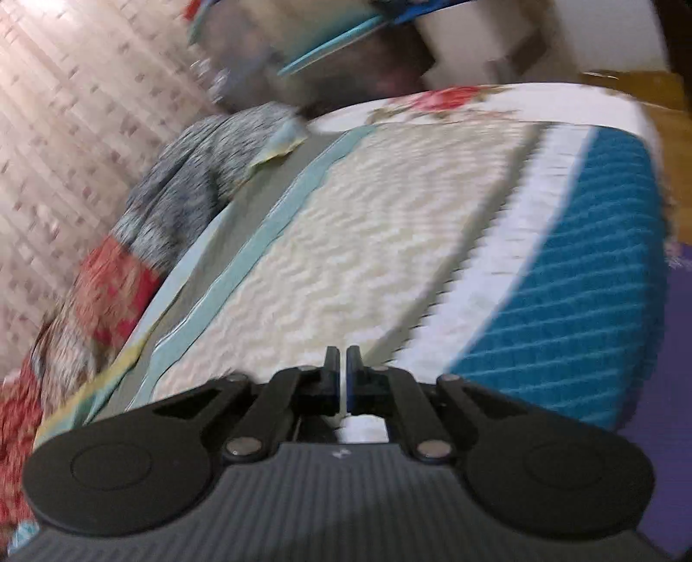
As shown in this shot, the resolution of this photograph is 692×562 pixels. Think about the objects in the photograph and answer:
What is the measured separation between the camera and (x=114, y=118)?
0.96 m

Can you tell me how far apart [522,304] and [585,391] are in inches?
2.98

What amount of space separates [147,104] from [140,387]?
118.5 cm

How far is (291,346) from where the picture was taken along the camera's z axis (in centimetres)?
29.4

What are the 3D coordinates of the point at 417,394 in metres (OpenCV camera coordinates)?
(0.019, 0.030, 0.080)

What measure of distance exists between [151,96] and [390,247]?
4.375 feet

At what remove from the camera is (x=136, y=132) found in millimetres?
1041

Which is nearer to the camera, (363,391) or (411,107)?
(363,391)

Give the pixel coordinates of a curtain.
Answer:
[65, 108]

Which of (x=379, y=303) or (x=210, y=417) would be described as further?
(x=379, y=303)

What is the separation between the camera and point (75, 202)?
3.199 ft

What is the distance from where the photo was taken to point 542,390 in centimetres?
14.7

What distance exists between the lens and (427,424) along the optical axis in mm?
64

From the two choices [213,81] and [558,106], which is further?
[213,81]

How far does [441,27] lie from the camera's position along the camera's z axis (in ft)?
1.42

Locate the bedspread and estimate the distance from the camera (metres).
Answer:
[367,242], 0.320 metres

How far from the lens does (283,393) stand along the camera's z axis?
0.08 m

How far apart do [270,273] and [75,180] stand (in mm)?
1213

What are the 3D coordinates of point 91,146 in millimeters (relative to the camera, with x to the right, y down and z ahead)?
(-1030, -544, 946)
